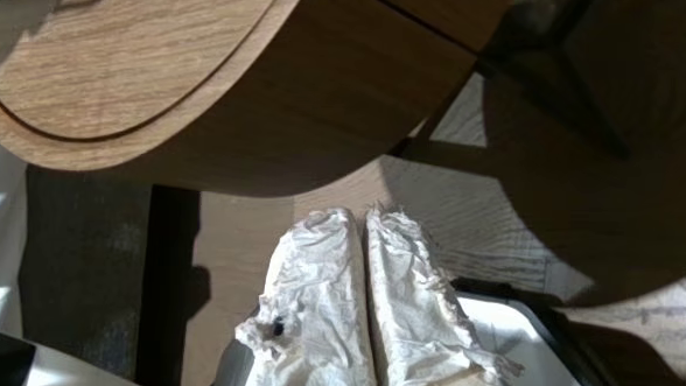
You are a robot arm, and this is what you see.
### Which is nearer in depth, pixel x=88, y=183 or pixel x=678, y=86? Use a full sentence.
Comparing pixel x=88, y=183 and pixel x=678, y=86, the smaller distance from the camera belongs to pixel x=678, y=86.

### I'm trying to figure out if pixel x=85, y=92 or pixel x=644, y=307 is closer to the camera. Which? Use a full sentence.
Of pixel x=85, y=92 and pixel x=644, y=307, nearest the camera position is pixel x=85, y=92.

### In this picture, how far from the camera is pixel x=508, y=107? Use a full sentence.
The depth at pixel x=508, y=107 is 93.7cm.

### Work out how far pixel x=560, y=358 is from the camera's viewpoint. Use a full sentence.
From where the picture was taken, pixel x=560, y=358 is about 60.6cm away.

